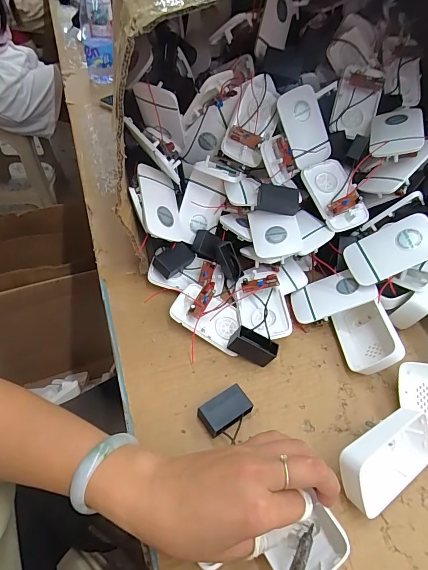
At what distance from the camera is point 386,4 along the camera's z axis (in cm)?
55.2

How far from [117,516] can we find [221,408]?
13.0 centimetres

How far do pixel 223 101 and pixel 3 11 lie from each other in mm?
1194

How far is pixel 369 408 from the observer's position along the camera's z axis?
375 millimetres

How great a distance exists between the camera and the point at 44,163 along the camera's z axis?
1844 mm

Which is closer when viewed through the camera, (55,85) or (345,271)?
(345,271)

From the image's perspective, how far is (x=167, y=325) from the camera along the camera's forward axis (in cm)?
42.3

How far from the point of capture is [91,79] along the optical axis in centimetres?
89.8

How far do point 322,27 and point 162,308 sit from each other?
0.478m

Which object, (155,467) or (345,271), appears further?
(345,271)

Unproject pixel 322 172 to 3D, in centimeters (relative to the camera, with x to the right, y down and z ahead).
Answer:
(14.2, -14.7, 46.5)

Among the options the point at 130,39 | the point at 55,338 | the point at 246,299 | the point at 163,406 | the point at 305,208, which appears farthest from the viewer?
the point at 55,338

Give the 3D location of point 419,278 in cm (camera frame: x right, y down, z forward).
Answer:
(23.8, -0.7, 41.4)

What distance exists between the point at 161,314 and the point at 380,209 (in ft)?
1.009

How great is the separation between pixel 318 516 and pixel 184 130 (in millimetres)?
447

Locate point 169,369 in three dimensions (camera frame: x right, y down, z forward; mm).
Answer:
(-49, 92, 388)

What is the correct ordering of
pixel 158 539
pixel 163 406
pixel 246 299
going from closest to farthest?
pixel 158 539
pixel 163 406
pixel 246 299

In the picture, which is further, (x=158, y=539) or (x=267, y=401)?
(x=267, y=401)

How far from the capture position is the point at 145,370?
0.384m

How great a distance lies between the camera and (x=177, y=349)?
404 mm

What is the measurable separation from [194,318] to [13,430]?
19.8 centimetres

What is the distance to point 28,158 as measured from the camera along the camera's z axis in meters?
1.575

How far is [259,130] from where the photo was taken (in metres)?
0.464
